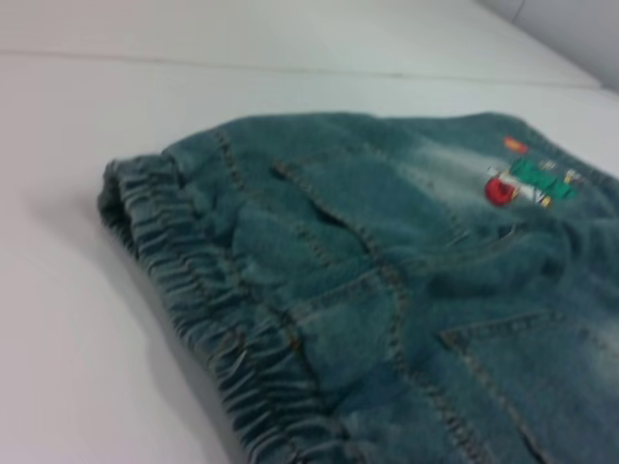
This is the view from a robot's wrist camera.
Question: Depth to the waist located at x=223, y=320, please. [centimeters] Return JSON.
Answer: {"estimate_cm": 27.8}

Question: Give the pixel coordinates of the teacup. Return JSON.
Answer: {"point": null}

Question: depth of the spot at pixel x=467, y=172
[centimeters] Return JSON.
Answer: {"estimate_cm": 49.5}

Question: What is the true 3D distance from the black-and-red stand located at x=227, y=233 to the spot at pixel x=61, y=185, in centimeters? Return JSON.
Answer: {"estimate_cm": null}

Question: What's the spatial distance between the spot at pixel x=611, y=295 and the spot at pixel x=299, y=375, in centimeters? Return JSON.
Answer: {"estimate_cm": 27.5}

